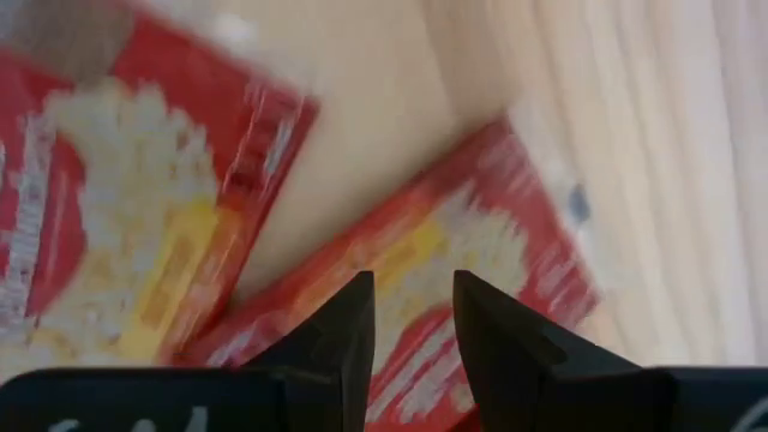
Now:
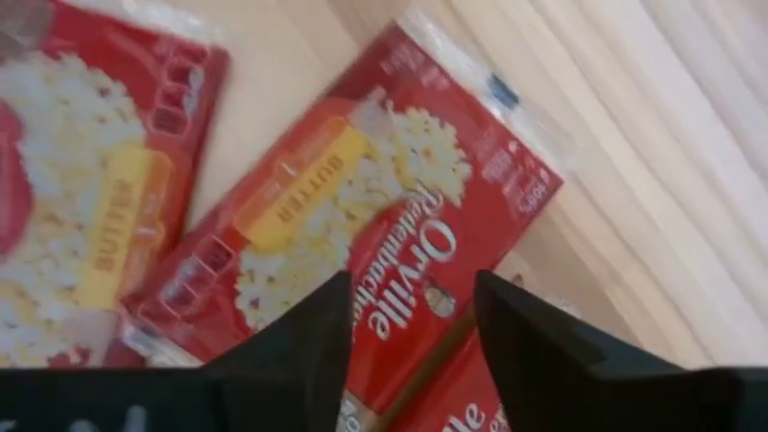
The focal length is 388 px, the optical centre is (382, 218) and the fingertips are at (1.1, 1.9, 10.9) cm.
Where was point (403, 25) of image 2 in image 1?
[512, 117]
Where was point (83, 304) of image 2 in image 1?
[124, 356]
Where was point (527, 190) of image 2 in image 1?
[570, 304]
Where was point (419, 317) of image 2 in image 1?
[440, 409]
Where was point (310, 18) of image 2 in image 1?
[416, 77]
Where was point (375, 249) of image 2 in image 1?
[424, 344]
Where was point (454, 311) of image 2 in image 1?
[471, 408]
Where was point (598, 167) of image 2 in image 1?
[634, 291]
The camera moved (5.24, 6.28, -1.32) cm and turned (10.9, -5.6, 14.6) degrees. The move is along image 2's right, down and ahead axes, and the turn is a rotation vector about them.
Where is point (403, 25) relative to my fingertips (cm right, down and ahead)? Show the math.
Match in image 1: (512, 117)
Lens distortion: small
Corrected for the turn = (512, 117) rotated by (-10.9, 5.6, -14.6) degrees = (529, 156)
Parallax in y = 156 - 25 = 131 px
Pixels from centre = 156 - 218 = -62 px
Depth = (focal length × move down - pixels from centre × move ahead) / parallax = (388 × 6.28 - (-62) × (-1.32)) / 131 = (2436.64 - 81.84) / 131 = 2354.8 / 131 = 18.0 cm
Right of the camera = (x - centre x) × depth / focal length = (403 - 382) × 18.0 / 388 = 1.0 cm
Down from the camera = (y - centre y) × depth / focal length = (25 - 218) × 18.0 / 388 = -9.0 cm
Offset = (right, down, depth) - fingertips = (1.0, -9.0, 18.0) - (1.1, 1.9, 10.9) = (-0.1, -10.9, 7.1) cm
Between the fingers? no
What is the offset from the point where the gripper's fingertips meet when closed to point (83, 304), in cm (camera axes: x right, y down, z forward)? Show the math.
Match in image 1: (124, 356)
Lens distortion: small
Corrected for the turn = (124, 356) rotated by (-10.9, 5.6, -14.6) degrees = (205, 496)
Parallax in y = 496 - 304 = 192 px
Pixels from centre = 496 - 218 = 278 px
Depth = (focal length × move down - pixels from centre × move ahead) / parallax = (388 × 6.28 - 278 × (-1.32)) / 192 = (2436.64 - (-366.96)) / 192 = 2803.6 / 192 = 14.6 cm
Right of the camera ≈ -11.4 cm
Down from the camera ≈ 3.3 cm
Offset = (right, down, depth) - fingertips = (-11.4, 3.3, 14.6) - (1.1, 1.9, 10.9) = (-12.5, 1.4, 3.7) cm
Between the fingers? no
